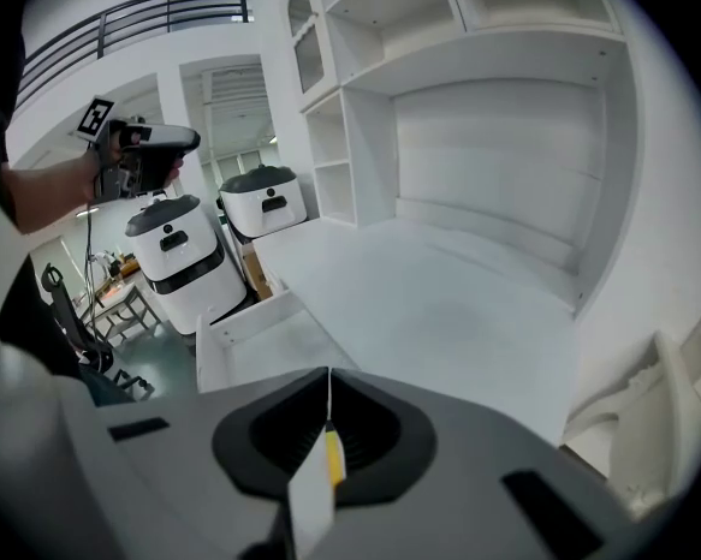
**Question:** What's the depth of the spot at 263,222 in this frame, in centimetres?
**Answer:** 104.9

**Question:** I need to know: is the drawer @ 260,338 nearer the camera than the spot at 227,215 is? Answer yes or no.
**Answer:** Yes.

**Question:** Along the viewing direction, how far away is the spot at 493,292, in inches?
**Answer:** 13.0

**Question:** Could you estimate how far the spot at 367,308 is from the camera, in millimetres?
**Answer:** 335

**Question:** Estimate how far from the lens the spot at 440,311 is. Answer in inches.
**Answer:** 12.3

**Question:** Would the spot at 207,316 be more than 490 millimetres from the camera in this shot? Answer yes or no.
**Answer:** Yes.

